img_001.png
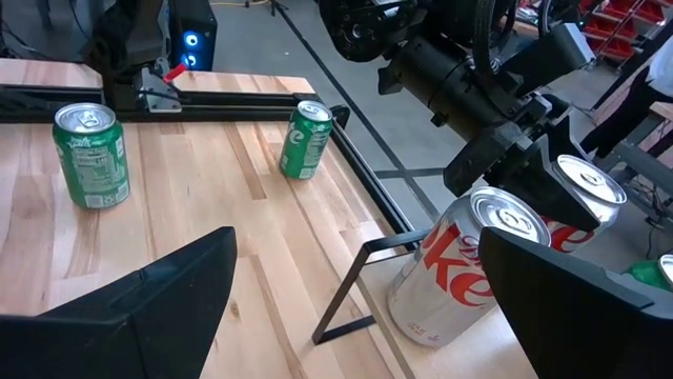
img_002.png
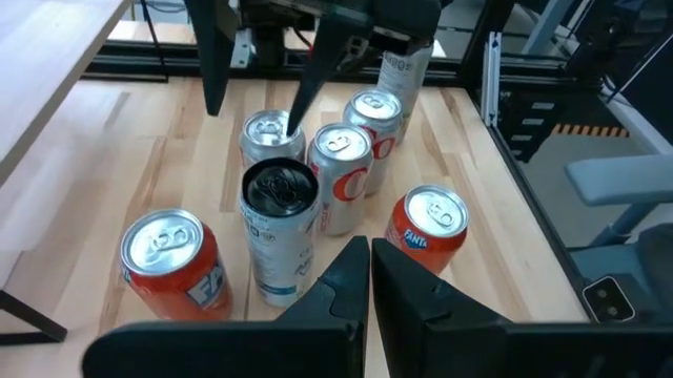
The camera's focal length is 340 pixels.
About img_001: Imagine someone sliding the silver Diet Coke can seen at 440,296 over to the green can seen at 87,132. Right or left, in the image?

Left.

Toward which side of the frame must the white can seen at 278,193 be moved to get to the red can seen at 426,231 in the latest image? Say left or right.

Right.

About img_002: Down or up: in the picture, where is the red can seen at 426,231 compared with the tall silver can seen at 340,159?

Down.

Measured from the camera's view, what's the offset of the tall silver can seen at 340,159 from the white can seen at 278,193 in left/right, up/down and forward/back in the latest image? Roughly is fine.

Right 42 mm, up 31 mm, forward 76 mm.

